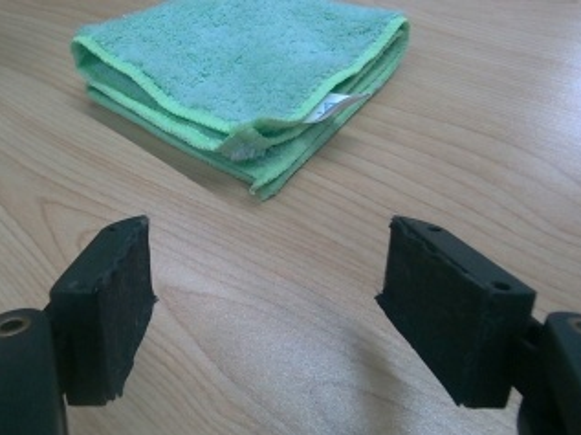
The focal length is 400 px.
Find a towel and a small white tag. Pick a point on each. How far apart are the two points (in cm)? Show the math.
Towel: at (241, 78), depth ≈ 17.8 cm
Small white tag: at (338, 101), depth ≈ 15.8 cm
Offset across the image ≈ 4.2 cm
Depth offset = 17.8 - 15.8 = 2.0 cm
Distance = √(offset across the image² + depth offset²) = √(4.2² + 2.0²) = 4.7 cm
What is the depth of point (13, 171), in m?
0.181
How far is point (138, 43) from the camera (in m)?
0.193
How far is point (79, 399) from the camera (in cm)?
6.9
